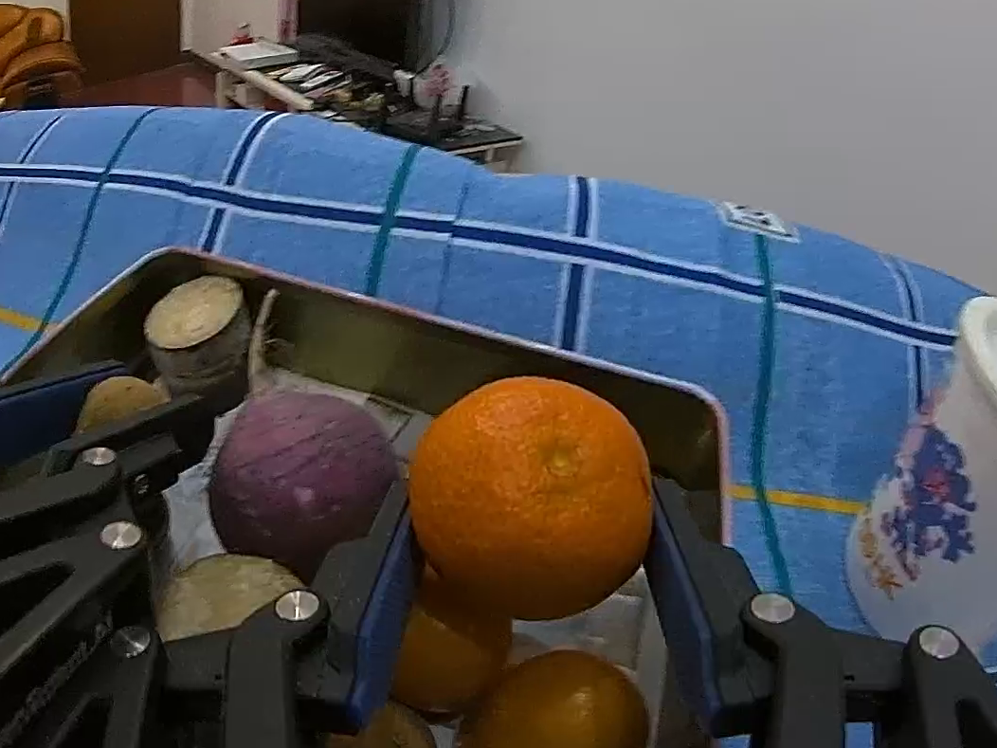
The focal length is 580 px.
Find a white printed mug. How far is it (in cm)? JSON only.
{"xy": [977, 494], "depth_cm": 11.7}
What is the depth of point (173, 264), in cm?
18.1
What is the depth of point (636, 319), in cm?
21.5
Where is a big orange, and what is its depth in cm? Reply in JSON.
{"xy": [530, 481], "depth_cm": 9.5}
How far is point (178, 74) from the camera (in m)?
3.268
